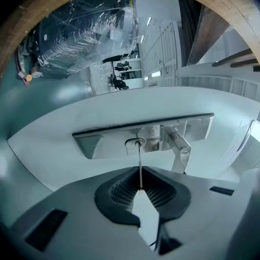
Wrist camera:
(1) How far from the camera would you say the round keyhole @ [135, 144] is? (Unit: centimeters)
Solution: Depth: 15.5 cm.
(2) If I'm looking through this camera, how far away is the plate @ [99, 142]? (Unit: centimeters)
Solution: It's roughly 15.4 cm from the lens.
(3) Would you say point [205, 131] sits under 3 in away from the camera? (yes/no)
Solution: no
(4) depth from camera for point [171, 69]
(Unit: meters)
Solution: 2.062 m or so.
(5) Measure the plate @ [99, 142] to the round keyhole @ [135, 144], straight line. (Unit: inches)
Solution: About 3.0 in, straight-line.
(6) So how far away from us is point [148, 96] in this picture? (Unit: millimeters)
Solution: Estimated at 119 mm.
